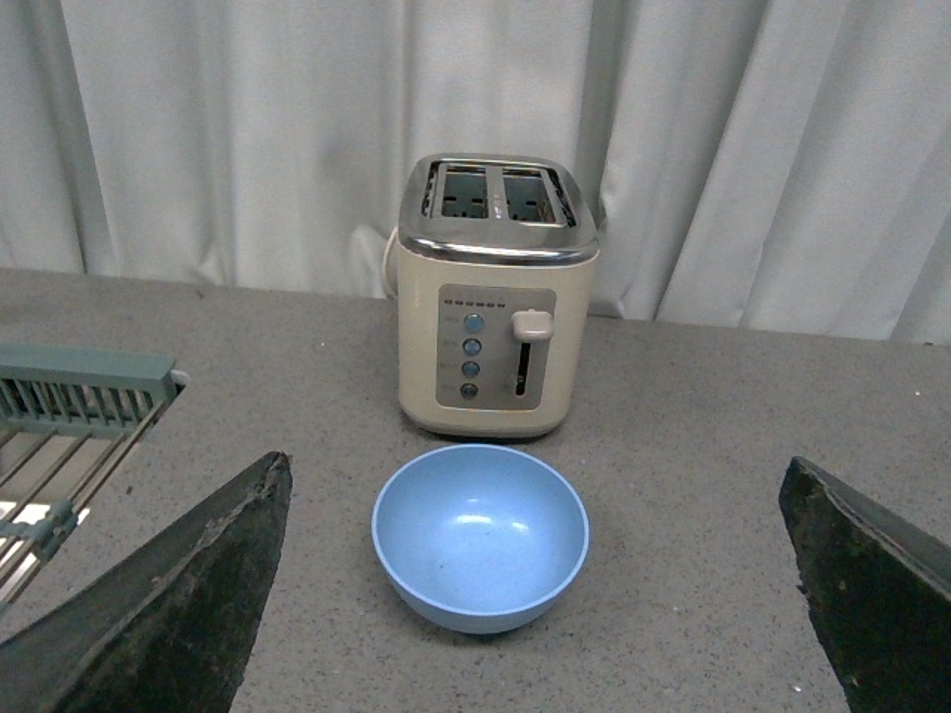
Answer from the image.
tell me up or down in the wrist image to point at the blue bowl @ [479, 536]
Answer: down
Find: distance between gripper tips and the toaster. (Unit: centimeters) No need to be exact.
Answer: roughly 33 centimetres
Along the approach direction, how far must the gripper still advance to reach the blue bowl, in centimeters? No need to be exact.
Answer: roughly 23 centimetres
